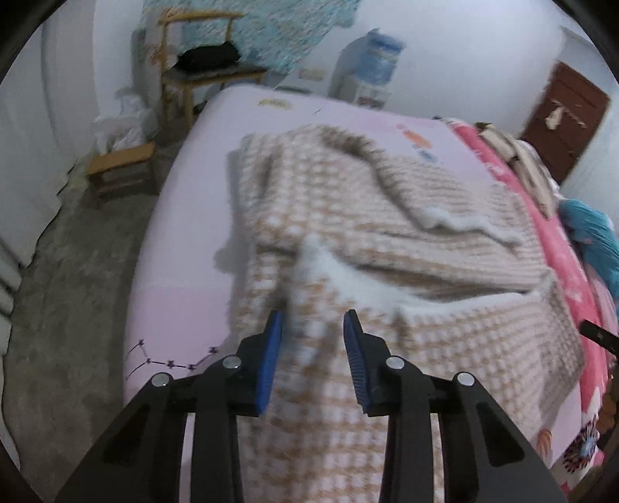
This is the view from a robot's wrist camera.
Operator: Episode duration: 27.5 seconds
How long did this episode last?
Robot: The episode lasted 27.5 seconds.
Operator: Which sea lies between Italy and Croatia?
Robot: The Adriatic Sea lies between Italy and Croatia.
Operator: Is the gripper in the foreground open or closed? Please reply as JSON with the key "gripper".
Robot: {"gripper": "open"}
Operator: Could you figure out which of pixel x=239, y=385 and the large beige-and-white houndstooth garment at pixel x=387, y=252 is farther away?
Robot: large beige-and-white houndstooth garment at pixel x=387, y=252
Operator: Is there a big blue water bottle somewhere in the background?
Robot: Yes, near the back wall.
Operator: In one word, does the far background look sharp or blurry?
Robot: Blurry
